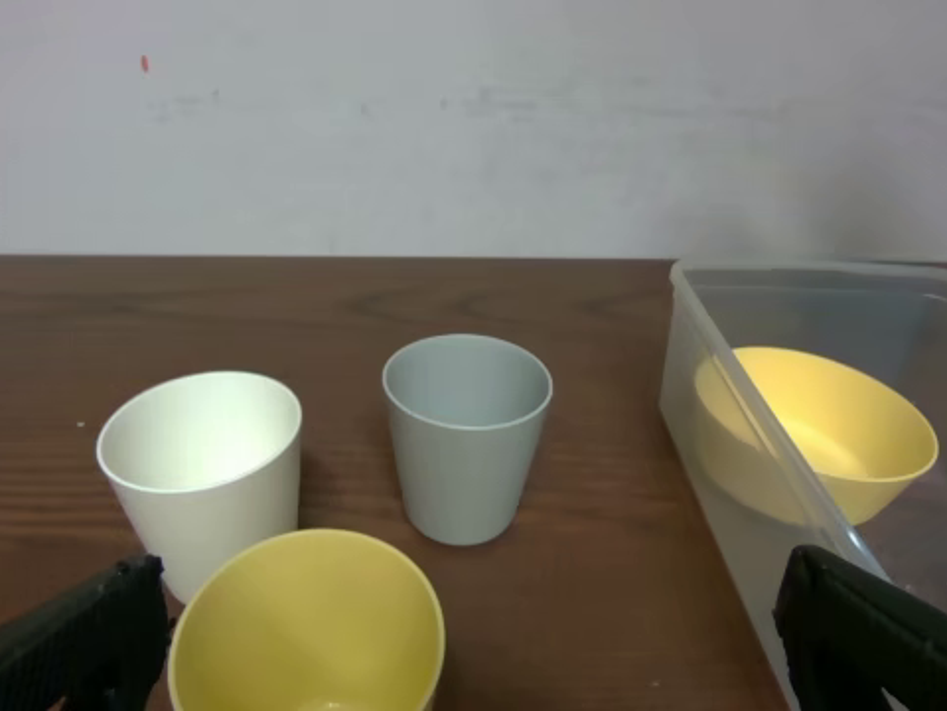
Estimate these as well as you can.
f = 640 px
end effector to the white cup at <200, 441> axial: 17.4 cm.
the yellow bowl at <861, 433> left-right relation to gripper: Right.
the yellow cup at <308, 632> up/down from approach axis (gripper frame): 11.5 cm down.
L/R of the yellow cup at <308, 632> w.r.t. gripper: Left.
the white cup at <200, 441> L/R: Left.
